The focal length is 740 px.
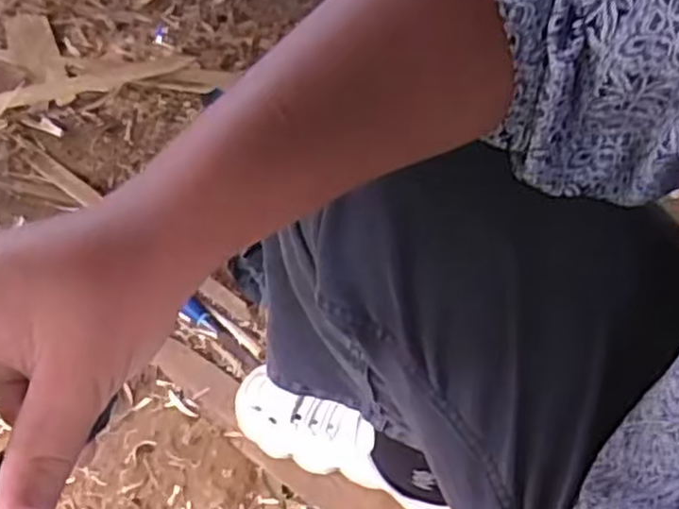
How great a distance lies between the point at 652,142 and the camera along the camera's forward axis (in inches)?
14.39

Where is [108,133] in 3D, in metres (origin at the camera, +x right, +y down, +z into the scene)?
(-0.310, -0.160, 0.973)

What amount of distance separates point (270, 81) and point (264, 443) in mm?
530

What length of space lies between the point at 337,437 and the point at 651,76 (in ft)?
1.540

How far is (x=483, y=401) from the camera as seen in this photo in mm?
428

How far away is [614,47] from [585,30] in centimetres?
1.3

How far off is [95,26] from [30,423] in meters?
0.968

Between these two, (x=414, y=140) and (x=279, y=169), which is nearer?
(x=279, y=169)

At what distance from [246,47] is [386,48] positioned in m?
0.824

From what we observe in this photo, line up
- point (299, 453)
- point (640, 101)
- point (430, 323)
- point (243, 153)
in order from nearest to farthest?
point (243, 153)
point (640, 101)
point (430, 323)
point (299, 453)

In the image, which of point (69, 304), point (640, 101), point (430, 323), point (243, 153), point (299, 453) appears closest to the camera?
point (69, 304)

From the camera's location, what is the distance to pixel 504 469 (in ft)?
1.441

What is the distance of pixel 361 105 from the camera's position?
30.8 cm

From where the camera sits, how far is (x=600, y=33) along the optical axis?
0.319 meters

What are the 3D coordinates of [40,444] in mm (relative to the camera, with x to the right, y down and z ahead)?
(-96, 61, 223)

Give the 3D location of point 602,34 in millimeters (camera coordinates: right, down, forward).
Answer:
(100, -84, 319)

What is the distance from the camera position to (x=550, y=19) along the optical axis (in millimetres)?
323

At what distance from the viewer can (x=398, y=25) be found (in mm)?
304

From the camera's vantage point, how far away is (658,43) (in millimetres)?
306

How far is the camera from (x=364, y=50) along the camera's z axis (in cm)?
30.0

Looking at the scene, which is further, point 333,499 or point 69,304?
point 333,499

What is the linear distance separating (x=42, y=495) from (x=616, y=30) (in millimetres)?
272
